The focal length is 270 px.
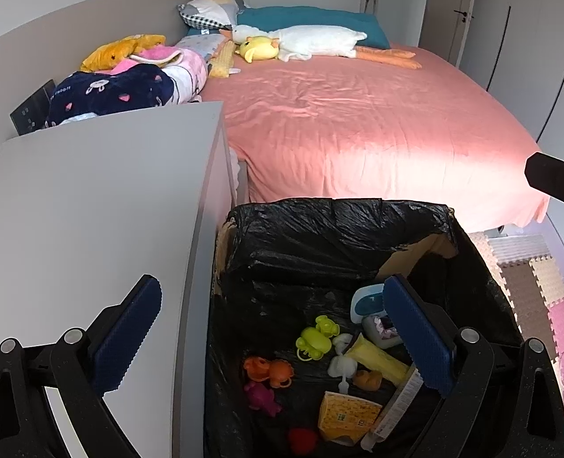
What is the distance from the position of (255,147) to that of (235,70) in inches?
24.25

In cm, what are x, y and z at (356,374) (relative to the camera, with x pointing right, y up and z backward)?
(12.0, -23.5, -38.1)

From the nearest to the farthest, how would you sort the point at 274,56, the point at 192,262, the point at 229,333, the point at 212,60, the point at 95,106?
the point at 192,262 < the point at 229,333 < the point at 95,106 < the point at 212,60 < the point at 274,56

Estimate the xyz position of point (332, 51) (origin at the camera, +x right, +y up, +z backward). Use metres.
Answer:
(0.287, 0.972, -1.258)

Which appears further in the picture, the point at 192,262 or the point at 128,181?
the point at 128,181

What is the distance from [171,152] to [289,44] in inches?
51.56

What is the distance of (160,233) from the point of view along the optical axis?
0.203m

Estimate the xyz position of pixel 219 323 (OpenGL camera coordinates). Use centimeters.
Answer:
(-6.5, -9.9, -26.9)

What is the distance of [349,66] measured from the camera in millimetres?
1188

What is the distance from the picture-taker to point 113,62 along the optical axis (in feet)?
1.687

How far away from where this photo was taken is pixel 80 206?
0.712 feet

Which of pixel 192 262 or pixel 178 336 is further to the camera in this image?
pixel 192 262

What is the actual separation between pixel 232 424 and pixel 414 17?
452.9 centimetres

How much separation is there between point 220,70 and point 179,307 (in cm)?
118.3

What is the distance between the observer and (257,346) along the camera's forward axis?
39.9cm

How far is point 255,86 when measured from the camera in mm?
987

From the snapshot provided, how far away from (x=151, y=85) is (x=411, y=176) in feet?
2.604

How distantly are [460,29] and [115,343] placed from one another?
2918 millimetres

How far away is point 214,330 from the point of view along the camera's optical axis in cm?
25.5

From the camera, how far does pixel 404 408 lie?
32.9 centimetres

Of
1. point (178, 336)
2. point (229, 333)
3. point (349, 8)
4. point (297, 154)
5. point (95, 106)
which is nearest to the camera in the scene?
point (178, 336)

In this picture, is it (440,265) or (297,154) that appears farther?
(297,154)

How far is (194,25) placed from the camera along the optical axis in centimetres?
130.2
